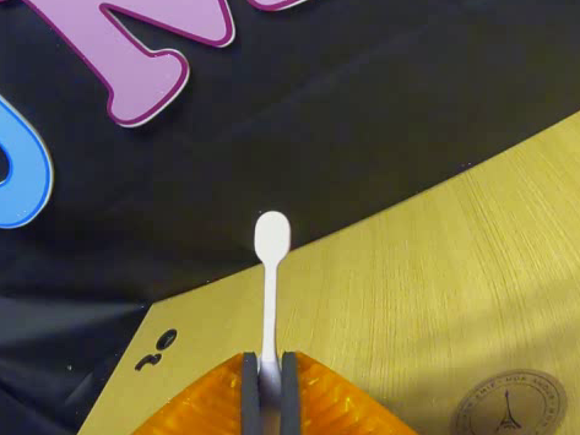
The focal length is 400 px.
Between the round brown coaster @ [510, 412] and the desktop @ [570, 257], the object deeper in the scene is the desktop.
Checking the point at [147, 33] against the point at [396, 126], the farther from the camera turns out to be the point at [396, 126].
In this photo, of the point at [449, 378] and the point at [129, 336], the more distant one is the point at [129, 336].
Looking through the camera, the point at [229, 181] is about 48.9 centimeters away.
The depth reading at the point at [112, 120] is 41.1 centimeters.
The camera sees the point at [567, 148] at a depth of 38.0 centimeters.
